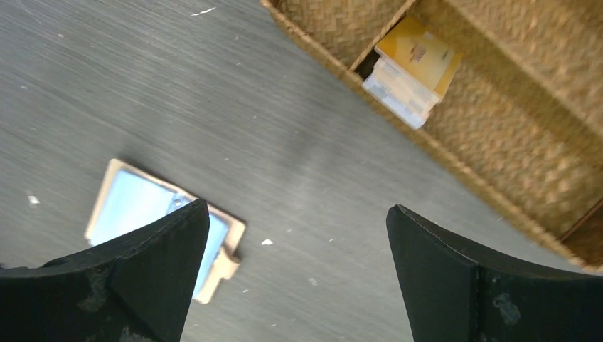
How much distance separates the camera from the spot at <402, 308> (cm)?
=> approx. 32.3 cm
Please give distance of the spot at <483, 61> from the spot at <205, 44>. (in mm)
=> approx. 256 mm
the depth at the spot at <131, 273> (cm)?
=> approx. 8.1 cm
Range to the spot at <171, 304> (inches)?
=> approx. 4.2 in
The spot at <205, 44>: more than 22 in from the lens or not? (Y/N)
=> N
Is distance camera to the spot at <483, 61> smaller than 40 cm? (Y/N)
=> Y
